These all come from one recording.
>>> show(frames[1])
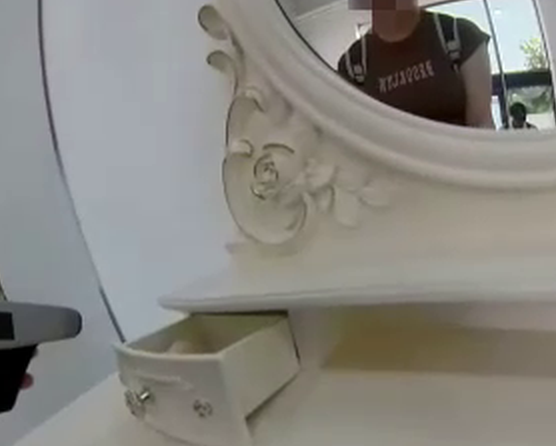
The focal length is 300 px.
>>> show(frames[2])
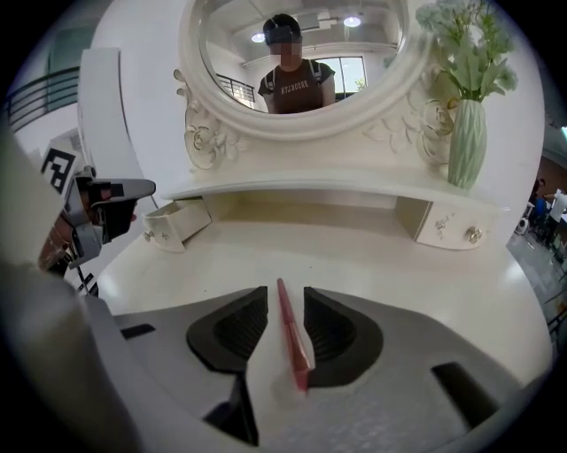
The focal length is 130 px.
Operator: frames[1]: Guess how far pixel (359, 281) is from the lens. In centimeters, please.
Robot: 21.1 cm
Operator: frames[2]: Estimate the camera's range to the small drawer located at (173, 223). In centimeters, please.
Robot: 19.2 cm
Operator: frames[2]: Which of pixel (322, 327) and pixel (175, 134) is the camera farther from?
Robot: pixel (175, 134)
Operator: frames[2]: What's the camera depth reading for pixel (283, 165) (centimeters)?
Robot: 26.9 cm
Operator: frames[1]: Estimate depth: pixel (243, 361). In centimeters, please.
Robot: 20.4 cm
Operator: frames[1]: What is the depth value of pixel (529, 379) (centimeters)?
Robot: 15.3 cm
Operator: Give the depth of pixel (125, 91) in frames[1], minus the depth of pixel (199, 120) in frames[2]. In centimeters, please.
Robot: 32.0 cm
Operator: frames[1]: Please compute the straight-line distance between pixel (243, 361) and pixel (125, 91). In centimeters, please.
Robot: 57.7 cm
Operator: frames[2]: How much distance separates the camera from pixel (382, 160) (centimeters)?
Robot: 20.0 cm
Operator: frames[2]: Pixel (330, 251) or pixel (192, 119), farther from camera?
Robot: pixel (192, 119)
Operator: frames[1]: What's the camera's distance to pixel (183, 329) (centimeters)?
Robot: 31.5 cm
